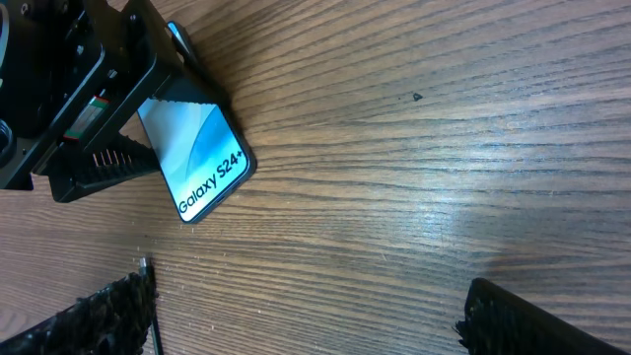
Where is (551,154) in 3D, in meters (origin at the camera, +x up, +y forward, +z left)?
(0.010, 0.143, -0.108)

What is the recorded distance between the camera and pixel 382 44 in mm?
185

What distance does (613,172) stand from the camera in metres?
0.132

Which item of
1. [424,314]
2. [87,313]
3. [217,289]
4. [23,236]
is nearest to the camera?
[87,313]

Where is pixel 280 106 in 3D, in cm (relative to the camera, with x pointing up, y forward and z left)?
(4.7, 21.4, 2.1)

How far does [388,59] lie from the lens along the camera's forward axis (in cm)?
18.2

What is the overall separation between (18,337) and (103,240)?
0.885 feet

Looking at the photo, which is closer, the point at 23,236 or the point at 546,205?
the point at 546,205

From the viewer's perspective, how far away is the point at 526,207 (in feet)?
0.475

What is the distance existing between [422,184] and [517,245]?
5.0cm

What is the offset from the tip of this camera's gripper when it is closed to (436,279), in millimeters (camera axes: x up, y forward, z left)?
(-17, 64, -62)

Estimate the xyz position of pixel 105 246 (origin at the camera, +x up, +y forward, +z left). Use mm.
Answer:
(-64, 286, 187)

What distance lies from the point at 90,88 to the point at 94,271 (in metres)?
0.218

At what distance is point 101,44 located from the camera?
139mm

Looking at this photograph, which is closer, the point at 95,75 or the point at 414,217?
the point at 95,75

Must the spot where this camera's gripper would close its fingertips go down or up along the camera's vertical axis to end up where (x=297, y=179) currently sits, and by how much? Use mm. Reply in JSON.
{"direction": "up", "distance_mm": 32}

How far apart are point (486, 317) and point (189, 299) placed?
0.208 m

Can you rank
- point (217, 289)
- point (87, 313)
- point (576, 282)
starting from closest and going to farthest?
1. point (87, 313)
2. point (576, 282)
3. point (217, 289)

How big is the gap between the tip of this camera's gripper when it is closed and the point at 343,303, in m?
0.094

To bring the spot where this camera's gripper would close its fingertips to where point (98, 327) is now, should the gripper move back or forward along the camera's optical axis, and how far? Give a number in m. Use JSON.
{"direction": "back", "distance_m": 0.025}

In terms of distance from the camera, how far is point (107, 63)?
0.140 m

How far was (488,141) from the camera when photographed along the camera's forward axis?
0.155m

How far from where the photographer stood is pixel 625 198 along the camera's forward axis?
130 mm

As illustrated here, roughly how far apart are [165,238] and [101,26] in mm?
159

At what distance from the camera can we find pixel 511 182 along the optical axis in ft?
0.487

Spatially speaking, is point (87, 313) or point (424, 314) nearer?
point (87, 313)

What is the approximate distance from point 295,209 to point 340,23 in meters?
0.120
